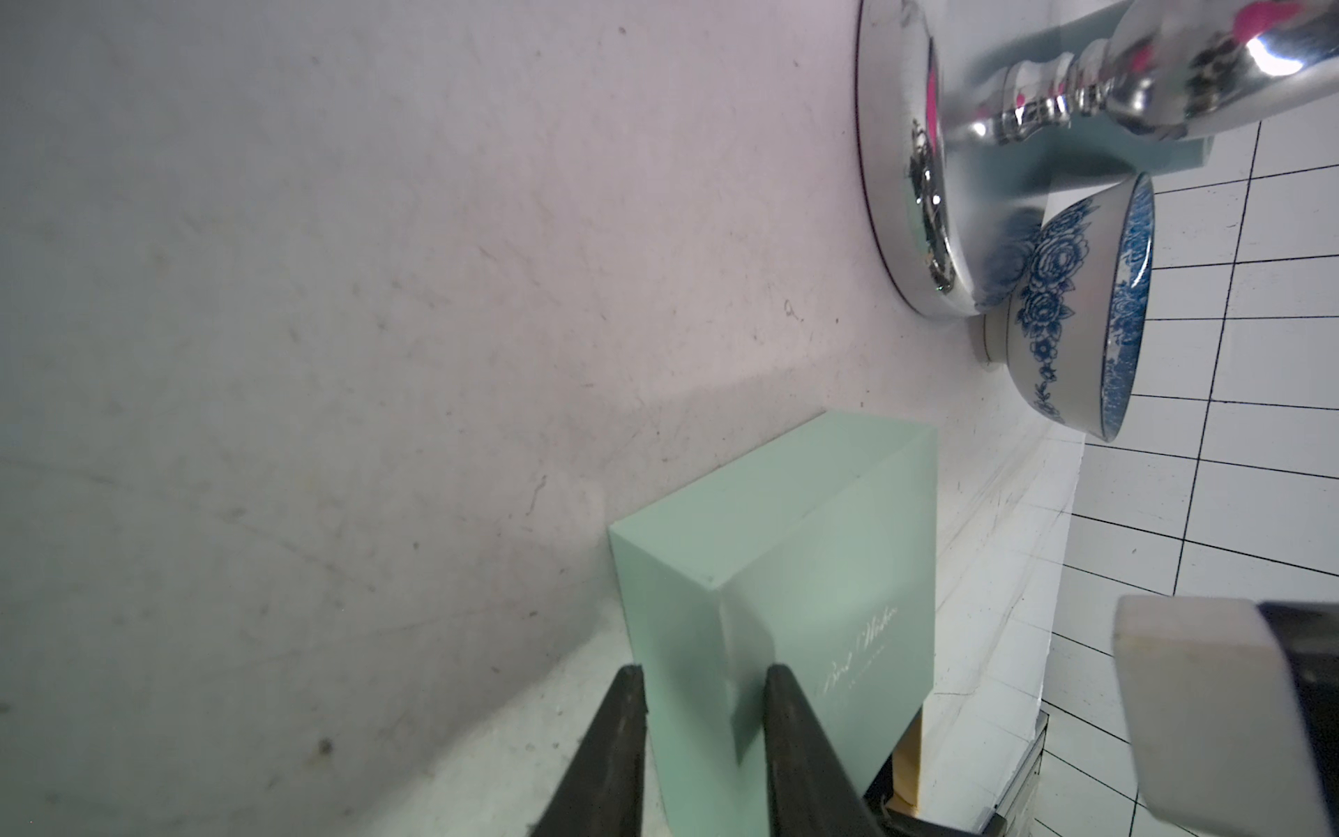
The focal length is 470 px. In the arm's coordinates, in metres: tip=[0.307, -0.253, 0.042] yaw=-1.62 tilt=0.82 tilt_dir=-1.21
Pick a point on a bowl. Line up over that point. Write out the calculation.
Bowl: pixel (1067, 326)
Going straight down, the gripper lands at: (678, 681)
Offset right in the picture ≈ 0.207 m
Offset up in the picture ≈ 0.066 m
Picture right, in the arm's axes = (cos(yaw), sin(yaw)) = (cos(-1.62), sin(-1.62)) = (-0.049, -0.999)
Picture up, in the arm's axes = (-sin(yaw), cos(yaw)) = (0.999, -0.049)
Move = offset right * picture right + offset up * picture up = 0.207 * (-0.049, -0.999) + 0.066 * (0.999, -0.049) = (0.056, -0.210) m
New position = tip + move = (0.307, -0.253) + (0.056, -0.210) = (0.363, -0.463) m
Distance to move = sqrt(0.056^2 + (-0.210)^2) = 0.217 m
Lined up before moving (within 0.02 m)? 0.217 >= 0.02, so no
